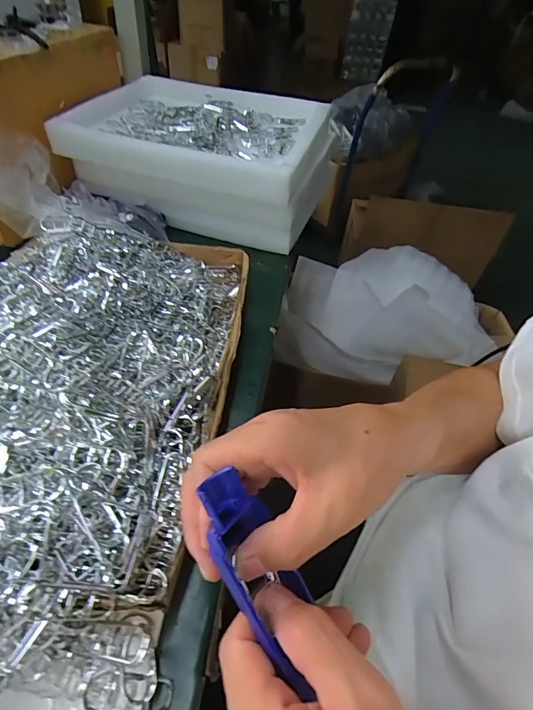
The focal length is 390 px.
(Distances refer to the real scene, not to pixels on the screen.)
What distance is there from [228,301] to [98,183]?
30.4cm

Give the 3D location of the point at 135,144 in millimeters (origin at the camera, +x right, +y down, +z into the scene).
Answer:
(-172, -278, 515)

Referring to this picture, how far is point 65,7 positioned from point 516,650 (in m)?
0.896

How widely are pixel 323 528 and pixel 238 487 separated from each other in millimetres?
47

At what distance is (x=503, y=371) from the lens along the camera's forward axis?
1.175 feet

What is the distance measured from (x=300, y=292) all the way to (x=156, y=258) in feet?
2.244

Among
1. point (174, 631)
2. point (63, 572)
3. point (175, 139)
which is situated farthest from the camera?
point (175, 139)

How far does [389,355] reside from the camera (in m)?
0.824

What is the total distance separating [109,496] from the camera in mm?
265

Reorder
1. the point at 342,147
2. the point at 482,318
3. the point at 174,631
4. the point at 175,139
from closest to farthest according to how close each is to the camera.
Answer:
the point at 174,631
the point at 175,139
the point at 482,318
the point at 342,147

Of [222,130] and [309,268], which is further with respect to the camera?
[309,268]

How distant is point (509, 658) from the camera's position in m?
0.215

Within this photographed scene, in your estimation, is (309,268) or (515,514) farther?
(309,268)

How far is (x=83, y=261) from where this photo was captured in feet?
1.405

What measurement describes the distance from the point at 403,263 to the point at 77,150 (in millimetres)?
849

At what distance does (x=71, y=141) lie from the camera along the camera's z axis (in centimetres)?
52.7

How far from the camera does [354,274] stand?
1.069 meters

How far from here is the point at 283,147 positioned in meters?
0.573

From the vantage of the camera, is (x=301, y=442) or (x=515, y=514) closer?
(x=301, y=442)

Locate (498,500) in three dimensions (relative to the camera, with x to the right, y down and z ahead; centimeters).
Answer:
(16.0, 10.0, 26.9)

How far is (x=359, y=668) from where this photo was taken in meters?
0.167

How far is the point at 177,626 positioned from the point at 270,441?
17.4 centimetres

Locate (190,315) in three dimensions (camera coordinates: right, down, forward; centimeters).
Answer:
(-8.5, -4.4, 43.5)
